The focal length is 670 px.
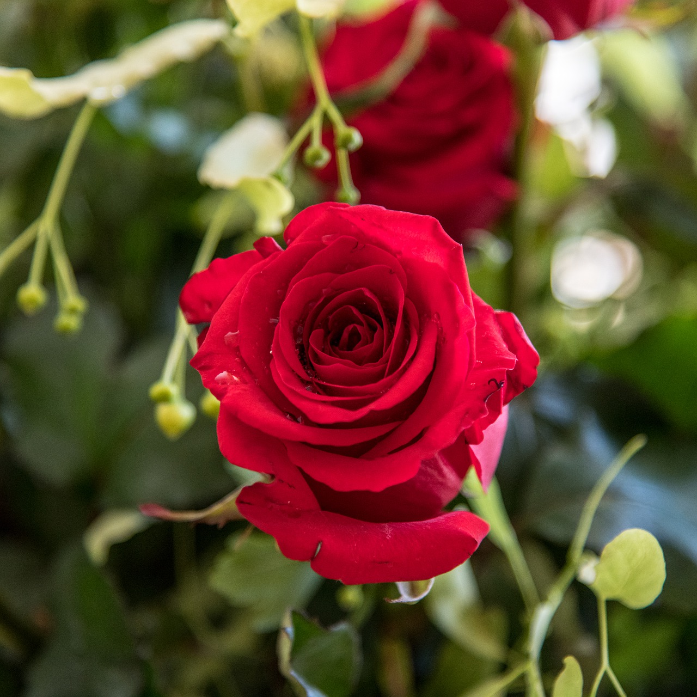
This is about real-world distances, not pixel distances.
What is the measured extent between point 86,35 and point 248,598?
38 centimetres

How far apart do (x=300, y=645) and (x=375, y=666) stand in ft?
0.44

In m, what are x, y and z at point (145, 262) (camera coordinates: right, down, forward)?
(-0.13, -0.06, 0.44)

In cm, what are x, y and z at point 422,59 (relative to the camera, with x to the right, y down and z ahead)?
(4, -15, 34)

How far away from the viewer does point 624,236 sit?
0.48 metres

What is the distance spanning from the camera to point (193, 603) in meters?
0.36

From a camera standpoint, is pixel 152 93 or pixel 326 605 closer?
pixel 326 605

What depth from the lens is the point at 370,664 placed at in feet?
1.07

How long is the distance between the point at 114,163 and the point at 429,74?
218mm

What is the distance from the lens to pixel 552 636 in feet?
1.06

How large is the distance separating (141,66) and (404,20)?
0.47ft

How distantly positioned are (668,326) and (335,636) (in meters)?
0.22

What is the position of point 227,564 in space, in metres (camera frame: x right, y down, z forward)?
(-0.05, 0.08, 0.26)

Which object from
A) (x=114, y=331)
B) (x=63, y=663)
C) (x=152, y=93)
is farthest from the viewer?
(x=152, y=93)

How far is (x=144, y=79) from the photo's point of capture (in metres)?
0.24

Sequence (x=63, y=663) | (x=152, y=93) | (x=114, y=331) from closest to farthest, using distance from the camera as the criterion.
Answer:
1. (x=63, y=663)
2. (x=114, y=331)
3. (x=152, y=93)

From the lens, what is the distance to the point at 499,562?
0.33 m

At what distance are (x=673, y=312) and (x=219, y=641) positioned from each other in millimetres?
296

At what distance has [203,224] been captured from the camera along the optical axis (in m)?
0.37

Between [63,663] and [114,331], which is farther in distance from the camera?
[114,331]

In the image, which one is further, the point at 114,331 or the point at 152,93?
the point at 152,93

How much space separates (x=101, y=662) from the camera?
0.96ft

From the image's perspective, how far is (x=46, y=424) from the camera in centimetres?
34
